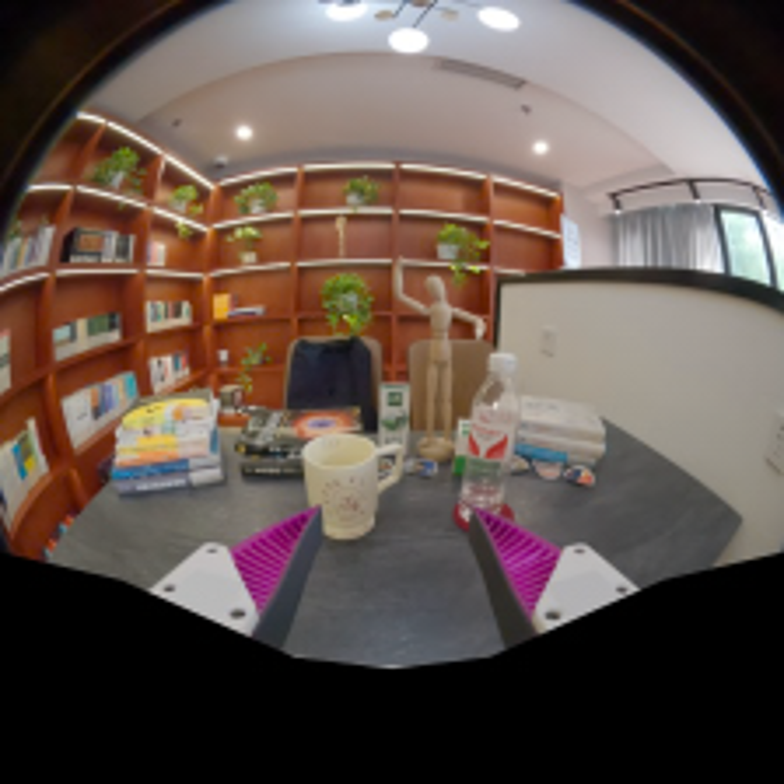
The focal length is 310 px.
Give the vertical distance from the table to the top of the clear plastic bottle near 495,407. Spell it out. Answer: Twenty-two centimetres.
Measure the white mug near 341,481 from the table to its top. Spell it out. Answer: Eleven centimetres.
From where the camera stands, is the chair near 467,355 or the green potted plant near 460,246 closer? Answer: The chair.
